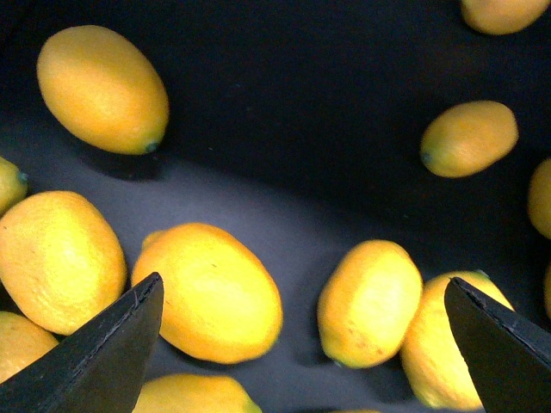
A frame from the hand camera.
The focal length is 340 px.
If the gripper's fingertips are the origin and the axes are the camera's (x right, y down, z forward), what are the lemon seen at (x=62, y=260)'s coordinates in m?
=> (-0.111, 0.002, 0.065)
